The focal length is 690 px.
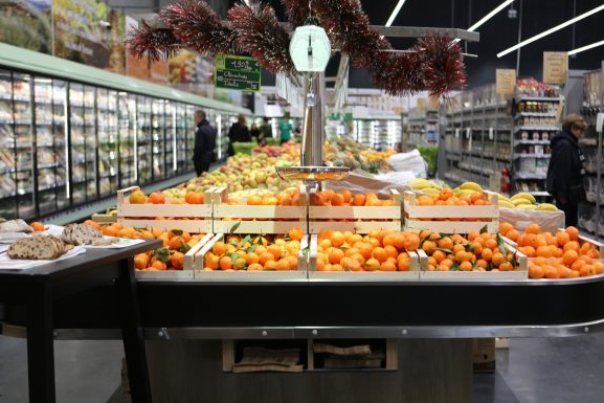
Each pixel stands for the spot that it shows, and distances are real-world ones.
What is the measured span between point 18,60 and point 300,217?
4.56 meters

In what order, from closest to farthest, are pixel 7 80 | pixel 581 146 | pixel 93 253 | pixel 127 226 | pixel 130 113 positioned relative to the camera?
1. pixel 93 253
2. pixel 127 226
3. pixel 7 80
4. pixel 581 146
5. pixel 130 113

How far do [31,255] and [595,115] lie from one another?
336 inches

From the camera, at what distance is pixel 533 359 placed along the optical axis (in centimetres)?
477

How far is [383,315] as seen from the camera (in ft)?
9.58

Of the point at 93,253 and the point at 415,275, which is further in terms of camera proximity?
the point at 415,275

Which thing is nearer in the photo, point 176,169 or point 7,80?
point 7,80

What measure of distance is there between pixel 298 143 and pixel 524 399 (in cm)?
863

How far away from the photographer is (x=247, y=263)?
3.07 meters

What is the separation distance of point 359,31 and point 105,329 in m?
1.67

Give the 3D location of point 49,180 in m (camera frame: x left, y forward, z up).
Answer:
(3.01, 8.29, 0.25)

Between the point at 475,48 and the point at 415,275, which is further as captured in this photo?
the point at 475,48

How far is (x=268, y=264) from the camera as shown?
2.99 m

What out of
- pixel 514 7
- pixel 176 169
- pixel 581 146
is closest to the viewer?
pixel 581 146

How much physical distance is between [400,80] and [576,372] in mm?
2514

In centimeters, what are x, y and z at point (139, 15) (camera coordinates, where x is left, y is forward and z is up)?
(319, 1367, 367)

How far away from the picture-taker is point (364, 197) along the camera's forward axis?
3.60 m

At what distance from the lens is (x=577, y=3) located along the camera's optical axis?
22.7 m

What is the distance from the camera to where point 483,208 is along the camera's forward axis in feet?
11.1

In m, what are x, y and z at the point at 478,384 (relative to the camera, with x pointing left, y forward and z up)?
(-1.09, 4.25, -1.12)

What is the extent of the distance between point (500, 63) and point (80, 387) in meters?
24.5

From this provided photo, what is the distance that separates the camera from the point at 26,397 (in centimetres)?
402

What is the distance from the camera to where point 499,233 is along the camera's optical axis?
347cm
